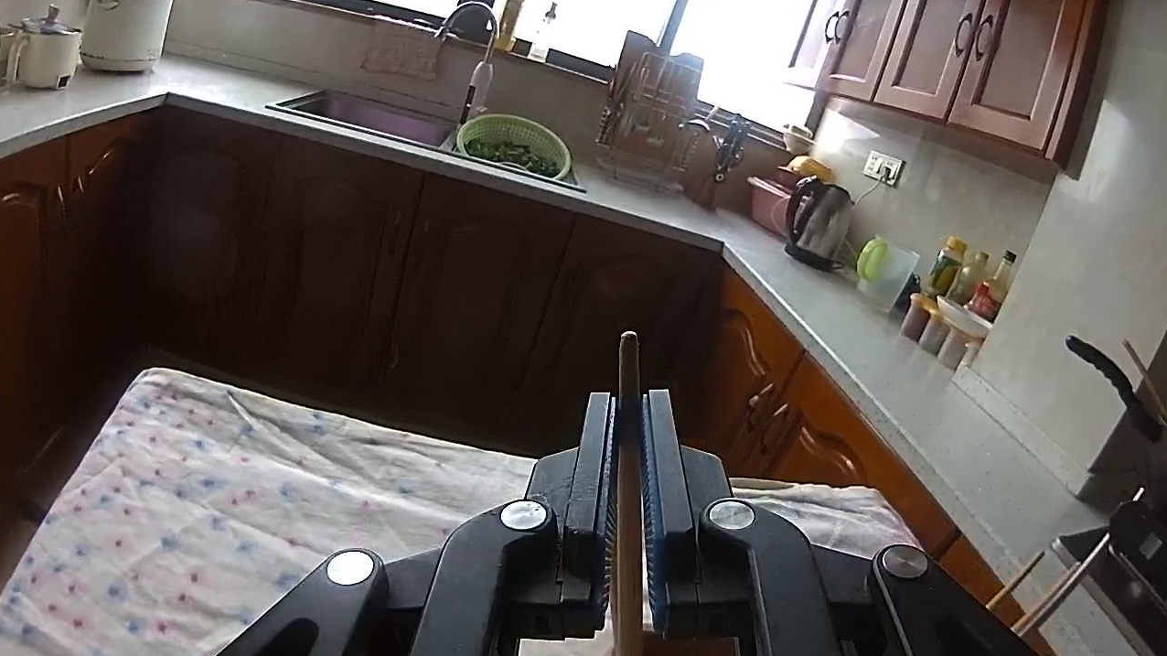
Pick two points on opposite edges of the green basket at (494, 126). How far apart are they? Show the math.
Real size ~ 30.2 cm
Opposite edges: (460, 127), (570, 156)
Size in pixels = sqrt((570 - 460)**2 + (156 - 127)**2) = 114 px
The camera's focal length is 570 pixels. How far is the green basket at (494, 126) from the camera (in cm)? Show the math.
Distance = focal length * real size / size in pixels = 570 * 30.2 / 114 = 151.0 cm
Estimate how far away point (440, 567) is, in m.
0.062
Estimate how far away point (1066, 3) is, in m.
0.735
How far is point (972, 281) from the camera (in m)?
1.137
